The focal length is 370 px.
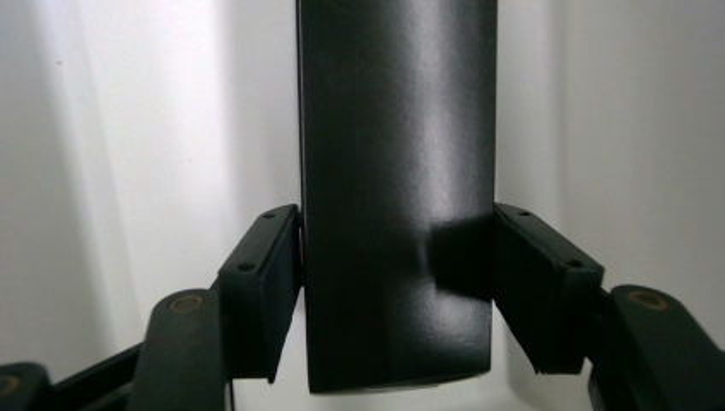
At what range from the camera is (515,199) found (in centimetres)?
15.9

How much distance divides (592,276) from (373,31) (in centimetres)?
6.5

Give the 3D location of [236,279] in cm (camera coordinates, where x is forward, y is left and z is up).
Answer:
(6.8, 2.3, -1.4)

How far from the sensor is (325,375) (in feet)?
0.275

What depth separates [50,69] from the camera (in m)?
0.125

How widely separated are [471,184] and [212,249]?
101mm

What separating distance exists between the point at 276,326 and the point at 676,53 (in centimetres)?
19.5

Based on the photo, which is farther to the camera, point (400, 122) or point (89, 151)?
point (89, 151)

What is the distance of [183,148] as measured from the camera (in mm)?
136

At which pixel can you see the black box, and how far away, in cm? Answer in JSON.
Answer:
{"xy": [397, 187], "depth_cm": 8.5}

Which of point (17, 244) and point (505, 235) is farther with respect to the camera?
point (17, 244)

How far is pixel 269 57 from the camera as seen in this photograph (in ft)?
0.448

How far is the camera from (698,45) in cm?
15.9

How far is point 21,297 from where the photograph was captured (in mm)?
132

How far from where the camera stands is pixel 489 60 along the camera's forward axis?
0.085 meters

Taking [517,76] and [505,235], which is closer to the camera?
[505,235]

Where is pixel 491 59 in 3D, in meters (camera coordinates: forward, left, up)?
(0.085, -0.030, 0.033)
